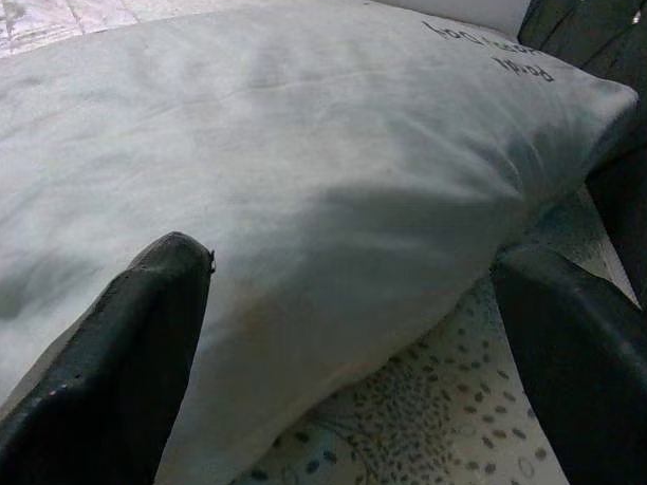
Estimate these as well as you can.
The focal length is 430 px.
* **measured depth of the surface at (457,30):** 38.7 centimetres
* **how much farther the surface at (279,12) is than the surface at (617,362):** 25.4 centimetres
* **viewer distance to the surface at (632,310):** 6.8 centimetres
